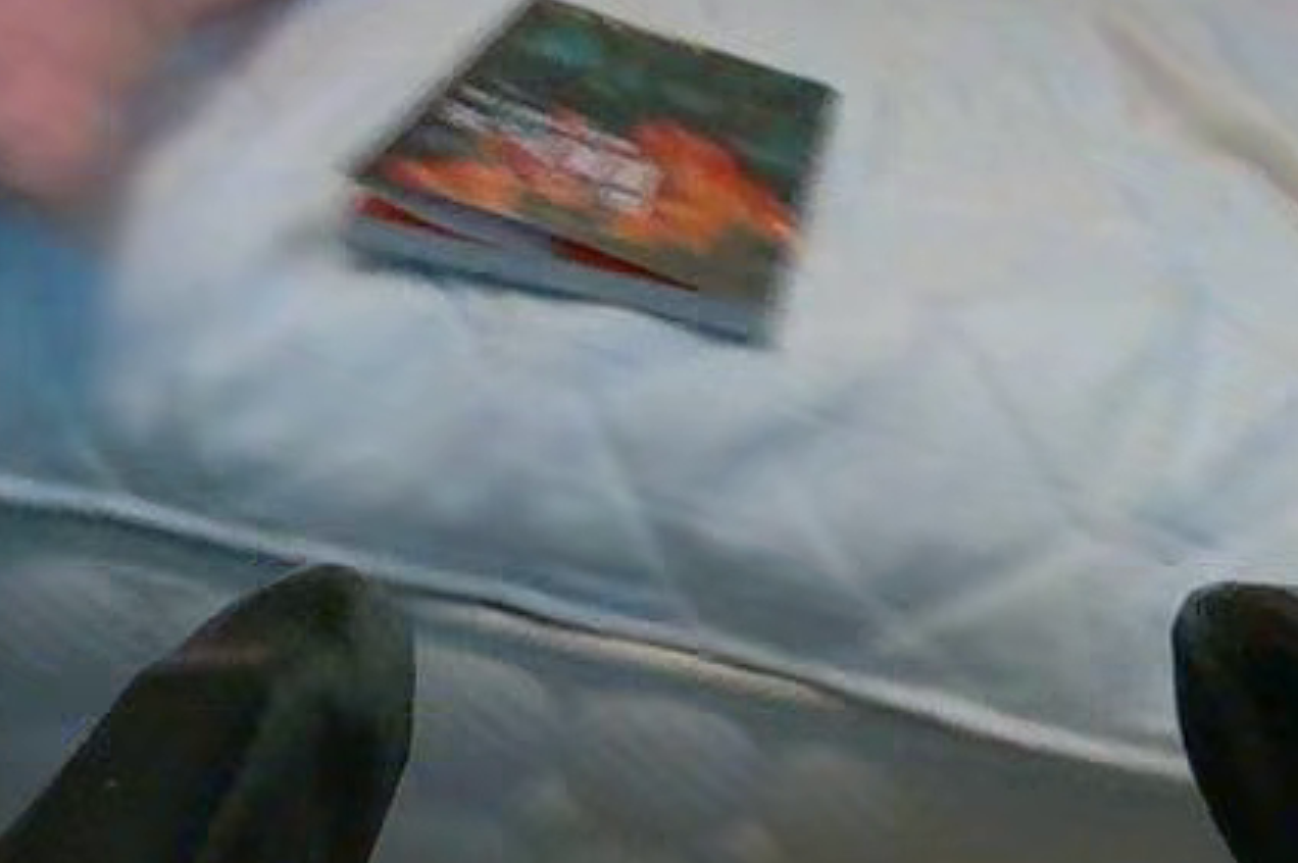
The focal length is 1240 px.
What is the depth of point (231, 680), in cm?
7.6
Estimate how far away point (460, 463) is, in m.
0.369
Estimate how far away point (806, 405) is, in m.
0.380
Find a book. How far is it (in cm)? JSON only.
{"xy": [598, 157], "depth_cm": 43.8}
